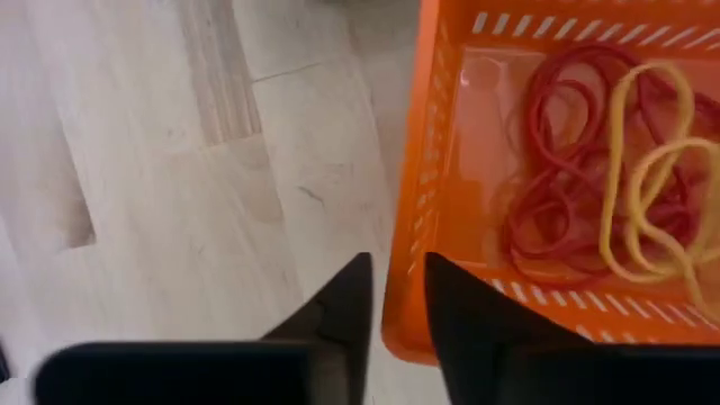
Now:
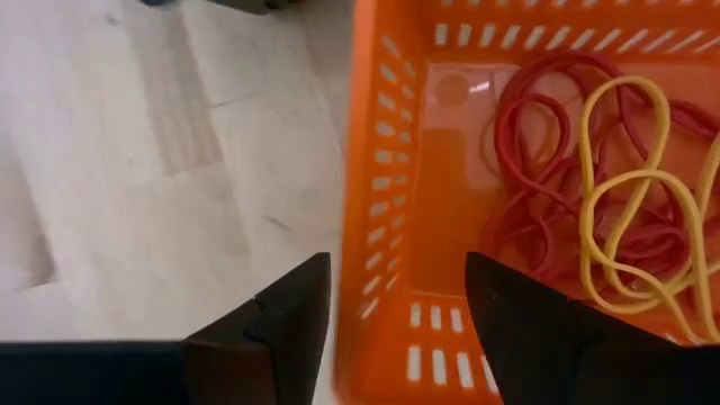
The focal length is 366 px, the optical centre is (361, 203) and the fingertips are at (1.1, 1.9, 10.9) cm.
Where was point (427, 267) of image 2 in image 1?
[453, 238]
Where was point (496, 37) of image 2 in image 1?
[530, 27]
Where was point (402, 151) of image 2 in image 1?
[439, 128]
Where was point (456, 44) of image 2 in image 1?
[492, 32]
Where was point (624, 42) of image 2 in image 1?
[647, 36]
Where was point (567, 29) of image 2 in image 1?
[597, 22]
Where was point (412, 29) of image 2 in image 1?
[457, 16]
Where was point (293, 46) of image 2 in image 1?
[334, 26]
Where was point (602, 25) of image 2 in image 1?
[629, 20]
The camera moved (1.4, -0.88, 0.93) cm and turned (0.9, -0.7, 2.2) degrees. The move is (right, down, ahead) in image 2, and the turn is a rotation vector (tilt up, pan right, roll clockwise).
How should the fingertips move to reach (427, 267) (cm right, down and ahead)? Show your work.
In image 1: (453, 238)
Lens distortion: small
Without the rotation = (453, 238) rotated by (-0.9, 0.7, -2.2) degrees = (459, 240)
Shift in x = 459 - 427 = 32 px
Pixels from centre = 459 - 361 = 98 px
Depth = (focal length * move right - pixels from centre * move ahead) / shift = (366 * 1.4 - 98 * 0.93) / 32 = (512.4 - 91.14) / 32 = 421.26 / 32 = 13.2 cm
Right of the camera = (x - centre x) * depth / focal length = (427 - 361) * 13.2 / 366 = 2.4 cm
Down from the camera = (y - centre y) * depth / focal length = (267 - 203) * 13.2 / 366 = 2.3 cm
From the fingertips = (right, down, depth) - fingertips = (2.4, 2.3, 13.2) - (1.1, 1.9, 10.9) = (1.3, 0.4, 2.3) cm
Would closing now pinch that exact spot? no
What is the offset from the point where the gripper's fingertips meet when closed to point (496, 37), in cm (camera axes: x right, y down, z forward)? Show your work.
In image 1: (530, 27)
Lens distortion: small
Without the rotation = (530, 27) rotated by (-0.9, 0.7, -2.2) degrees = (527, 27)
Shift in x = 527 - 496 = 31 px
Pixels from centre = 527 - 361 = 166 px
Depth = (focal length * move right - pixels from centre * move ahead) / shift = (366 * 1.4 - 166 * 0.93) / 31 = (512.4 - 154.38) / 31 = 358.02 / 31 = 11.5 cm
Right of the camera = (x - centre x) * depth / focal length = (496 - 361) * 11.5 / 366 = 4.2 cm
Down from the camera = (y - centre y) * depth / focal length = (37 - 203) * 11.5 / 366 = -5.2 cm
From the fingertips = (right, down, depth) - fingertips = (4.2, -5.2, 11.5) - (1.1, 1.9, 10.9) = (3.1, -7.1, 0.6) cm
Would closing now pinch that exact spot? no
